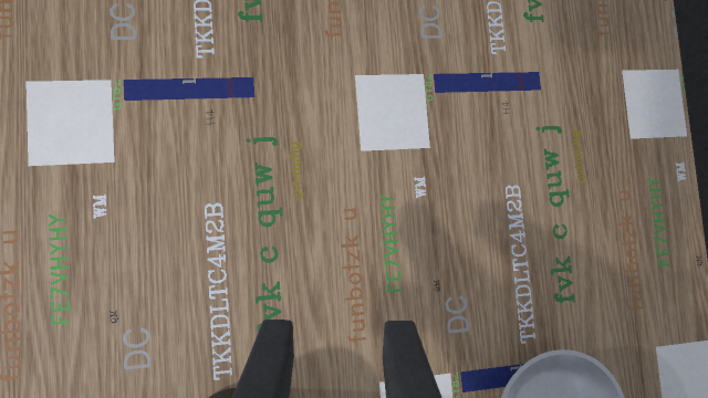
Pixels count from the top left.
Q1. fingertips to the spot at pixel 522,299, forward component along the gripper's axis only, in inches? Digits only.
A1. 6.4

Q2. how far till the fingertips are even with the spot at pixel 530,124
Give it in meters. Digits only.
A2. 0.232

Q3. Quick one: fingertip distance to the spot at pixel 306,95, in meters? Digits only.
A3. 0.219

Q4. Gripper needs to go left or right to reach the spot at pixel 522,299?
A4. right

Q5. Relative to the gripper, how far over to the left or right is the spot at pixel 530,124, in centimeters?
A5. right: 13.7

